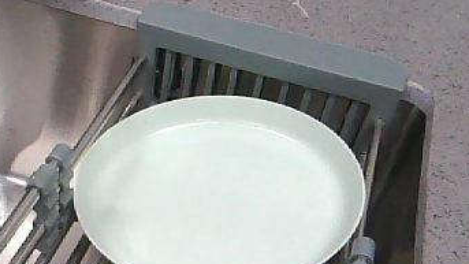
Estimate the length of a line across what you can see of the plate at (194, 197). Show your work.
Actual span ~ 17.0 cm
Edges: (74, 197), (364, 197)
Apparent span = 364 - 74 = 290 px
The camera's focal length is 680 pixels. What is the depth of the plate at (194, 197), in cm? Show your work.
Depth = focal length * actual span / apparent span = 680 * 17.0 / 290 = 39.9 cm
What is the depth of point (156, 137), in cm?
47.1
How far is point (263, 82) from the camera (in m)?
0.476
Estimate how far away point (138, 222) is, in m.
0.414
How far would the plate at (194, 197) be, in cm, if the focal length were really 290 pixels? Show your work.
Depth = focal length * actual span / apparent span = 290 * 17.0 / 290 = 17.0 cm
